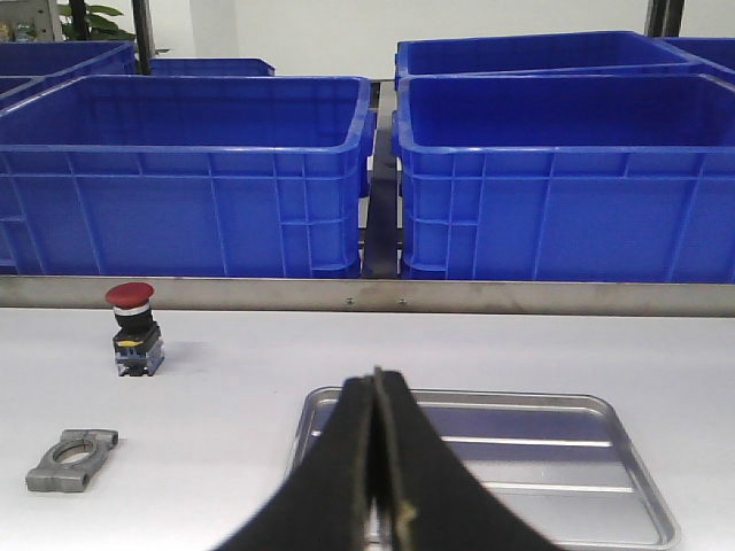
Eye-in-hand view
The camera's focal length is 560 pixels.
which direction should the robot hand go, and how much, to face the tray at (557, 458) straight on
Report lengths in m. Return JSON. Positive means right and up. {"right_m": 0.129, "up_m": -0.193}
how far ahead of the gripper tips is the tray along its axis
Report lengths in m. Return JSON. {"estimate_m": 0.223}
